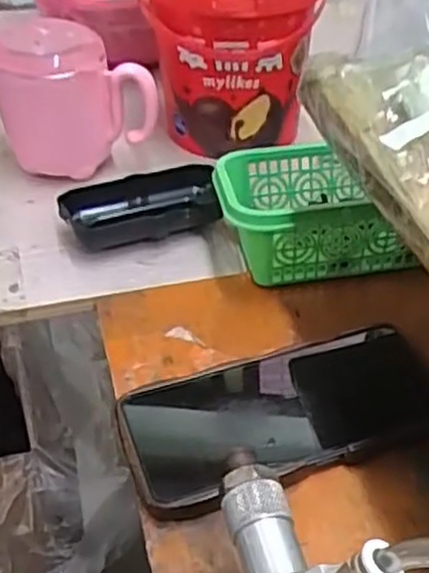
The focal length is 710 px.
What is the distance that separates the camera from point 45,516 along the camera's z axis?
67.6cm

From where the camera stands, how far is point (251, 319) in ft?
1.409

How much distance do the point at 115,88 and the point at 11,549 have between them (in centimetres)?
43.1

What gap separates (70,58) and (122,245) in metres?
0.125

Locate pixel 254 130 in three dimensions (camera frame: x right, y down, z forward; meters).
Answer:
(0.033, -0.116, 0.568)

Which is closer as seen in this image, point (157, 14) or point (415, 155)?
point (415, 155)

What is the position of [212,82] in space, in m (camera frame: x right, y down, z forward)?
(0.000, -0.143, 0.540)

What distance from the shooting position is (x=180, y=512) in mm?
319

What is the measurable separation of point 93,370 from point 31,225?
1.048 ft

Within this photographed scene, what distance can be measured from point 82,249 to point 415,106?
255 mm

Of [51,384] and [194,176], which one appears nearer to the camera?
[194,176]

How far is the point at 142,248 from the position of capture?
494mm

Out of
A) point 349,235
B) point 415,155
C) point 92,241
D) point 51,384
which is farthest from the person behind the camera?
point 51,384

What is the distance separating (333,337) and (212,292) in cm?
8.8

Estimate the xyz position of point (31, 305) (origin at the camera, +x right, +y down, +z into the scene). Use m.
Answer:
(-0.111, 0.014, 0.450)

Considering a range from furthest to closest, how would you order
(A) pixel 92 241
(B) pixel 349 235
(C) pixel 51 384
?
(C) pixel 51 384 > (A) pixel 92 241 > (B) pixel 349 235

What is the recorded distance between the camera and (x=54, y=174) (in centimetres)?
56.0

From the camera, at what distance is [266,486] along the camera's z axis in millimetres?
250

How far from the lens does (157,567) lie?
1.001 ft

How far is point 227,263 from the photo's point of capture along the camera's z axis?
0.495 meters

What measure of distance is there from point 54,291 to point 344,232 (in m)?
0.183

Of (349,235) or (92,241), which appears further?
(92,241)

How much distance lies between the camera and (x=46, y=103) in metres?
0.513
